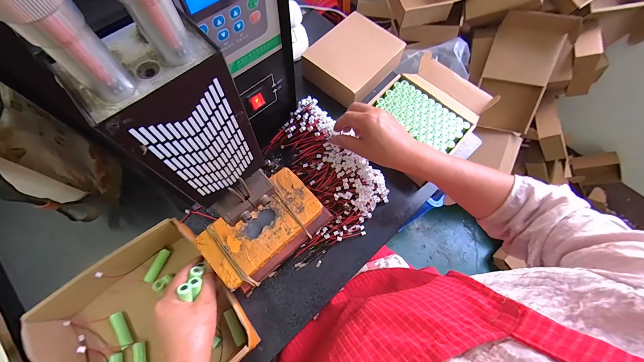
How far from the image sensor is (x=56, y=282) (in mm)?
413

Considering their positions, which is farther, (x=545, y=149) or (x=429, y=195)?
(x=545, y=149)

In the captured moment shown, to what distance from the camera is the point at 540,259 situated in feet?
1.005

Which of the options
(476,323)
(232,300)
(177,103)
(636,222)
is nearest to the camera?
(177,103)

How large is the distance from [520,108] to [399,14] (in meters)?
0.447

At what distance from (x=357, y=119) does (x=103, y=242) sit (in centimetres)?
43.5

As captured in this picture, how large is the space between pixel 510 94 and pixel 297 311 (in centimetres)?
83.0

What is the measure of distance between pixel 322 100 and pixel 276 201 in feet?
0.961

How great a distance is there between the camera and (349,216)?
42.5 cm

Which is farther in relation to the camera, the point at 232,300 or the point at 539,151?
the point at 539,151

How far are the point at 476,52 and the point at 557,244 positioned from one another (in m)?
0.730

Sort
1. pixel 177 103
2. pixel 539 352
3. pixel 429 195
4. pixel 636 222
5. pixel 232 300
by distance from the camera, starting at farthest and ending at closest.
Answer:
1. pixel 636 222
2. pixel 429 195
3. pixel 232 300
4. pixel 539 352
5. pixel 177 103

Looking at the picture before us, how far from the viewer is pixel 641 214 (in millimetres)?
1101

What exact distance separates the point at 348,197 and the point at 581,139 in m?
1.188

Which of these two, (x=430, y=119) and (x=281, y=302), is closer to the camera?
(x=281, y=302)

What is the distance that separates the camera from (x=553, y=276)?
9.02 inches

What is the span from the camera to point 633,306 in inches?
6.90

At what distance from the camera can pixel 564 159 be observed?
869mm

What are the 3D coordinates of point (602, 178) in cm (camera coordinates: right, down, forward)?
(108.7, -0.8, 106.1)

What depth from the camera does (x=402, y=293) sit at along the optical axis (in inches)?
11.47

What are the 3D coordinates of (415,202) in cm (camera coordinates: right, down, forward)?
(15.9, 3.7, 46.5)

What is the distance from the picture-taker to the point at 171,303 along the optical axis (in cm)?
29.7

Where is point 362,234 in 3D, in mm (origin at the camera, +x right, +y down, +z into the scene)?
(65, 86, 438)
